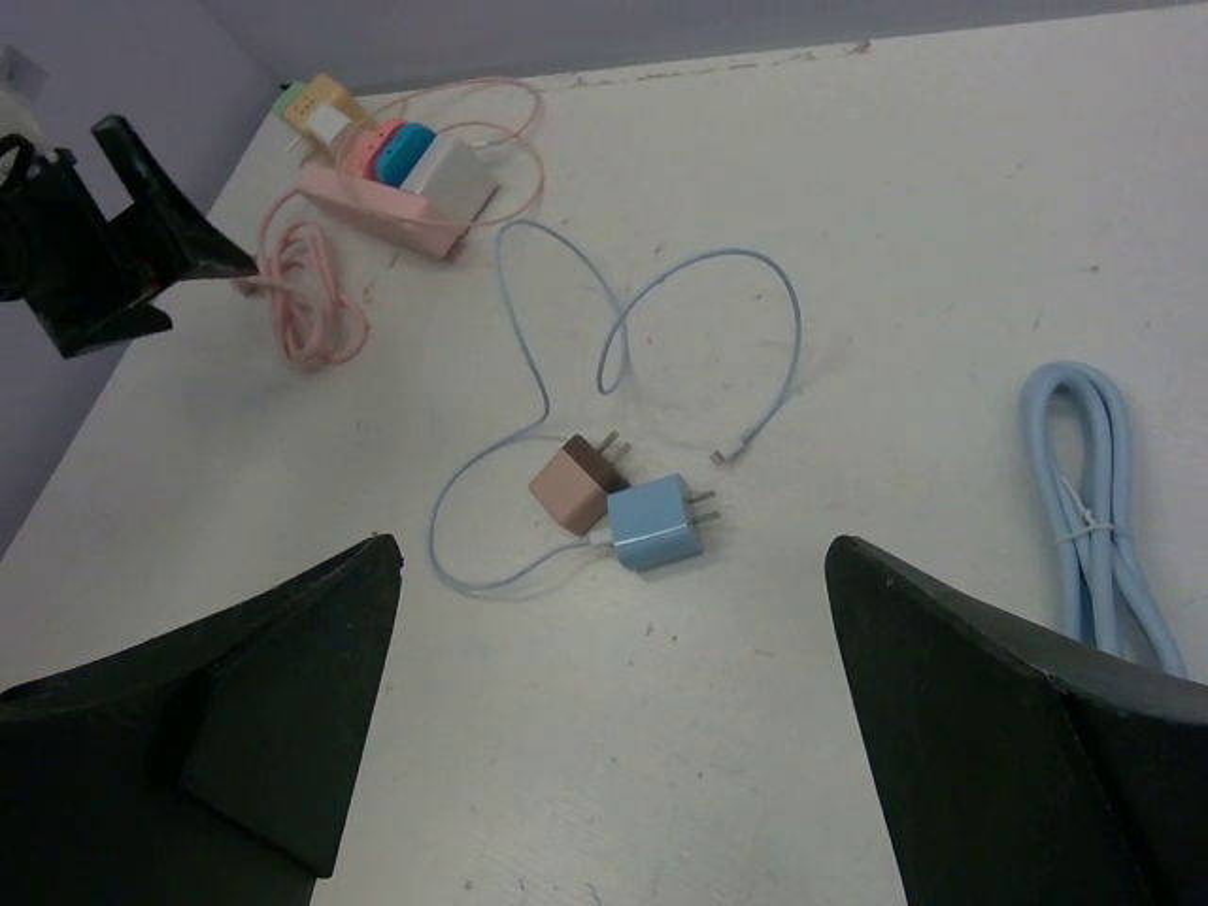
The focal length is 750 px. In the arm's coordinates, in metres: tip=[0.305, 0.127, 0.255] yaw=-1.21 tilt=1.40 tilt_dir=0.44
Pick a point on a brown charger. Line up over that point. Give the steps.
Brown charger: at (572, 482)
Where the gripper would land: (826, 732)
Gap right in the image ~ -0.120 m
Gap up in the image ~ 0.138 m
Image right, in the arm's axes = (cos(yaw), sin(yaw)) = (cos(-1.21), sin(-1.21)) = (0.353, -0.936)
Image up, in the arm's axes = (-sin(yaw), cos(yaw)) = (0.936, 0.353)
Move = gap right * image right + gap up * image up = -0.120 * (0.353, -0.936) + 0.138 * (0.936, 0.353) = (0.087, 0.161) m
Goal = tip + move = (0.305, 0.127) + (0.087, 0.161) = (0.392, 0.288) m
Length of the move = sqrt(0.087**2 + 0.161**2) = 0.183 m
Already lined up (within 0.02 m)? 0.183 >= 0.02, so no
